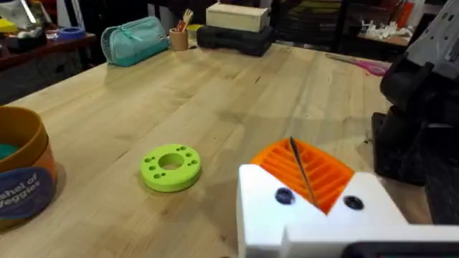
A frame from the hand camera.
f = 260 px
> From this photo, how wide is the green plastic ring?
approx. 8.6 cm
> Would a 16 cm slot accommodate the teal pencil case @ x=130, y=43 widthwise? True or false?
true
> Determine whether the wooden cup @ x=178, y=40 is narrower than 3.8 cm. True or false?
false
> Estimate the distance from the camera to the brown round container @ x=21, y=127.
approx. 35.8 cm
